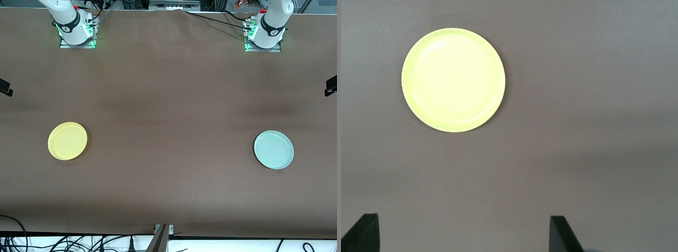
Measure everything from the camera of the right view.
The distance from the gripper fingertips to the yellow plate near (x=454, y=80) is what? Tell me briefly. The gap between the jaw tips and the yellow plate near (x=454, y=80) is about 0.388 m.
